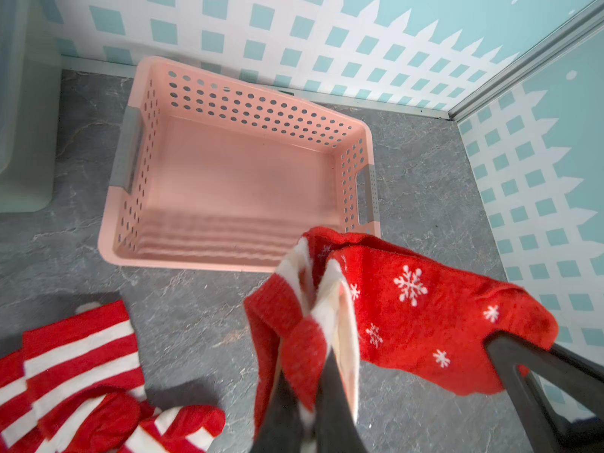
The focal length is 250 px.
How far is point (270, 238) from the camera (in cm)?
35.4
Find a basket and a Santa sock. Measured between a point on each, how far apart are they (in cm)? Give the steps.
Basket: at (238, 162), depth ≈ 36.3 cm
Santa sock: at (182, 430), depth ≈ 24.8 cm
Gap across the image ≈ 27.1 cm
Depth gap = 36.3 - 24.8 = 11.5 cm
Straight-line distance = √(gap across the image² + depth gap²) = √(27.1² + 11.5²) = 29.4 cm
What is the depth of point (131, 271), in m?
0.284
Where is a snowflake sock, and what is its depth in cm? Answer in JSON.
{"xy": [422, 310], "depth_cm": 14.5}
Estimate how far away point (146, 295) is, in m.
0.284
